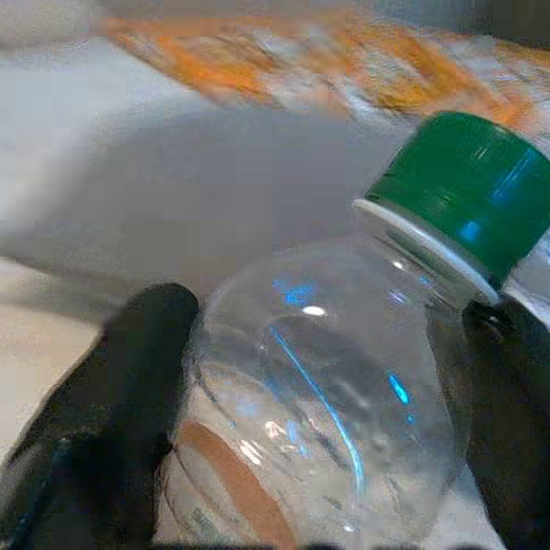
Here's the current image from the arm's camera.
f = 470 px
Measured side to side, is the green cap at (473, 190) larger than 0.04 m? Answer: Nope
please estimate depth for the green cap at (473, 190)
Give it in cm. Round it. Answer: 7
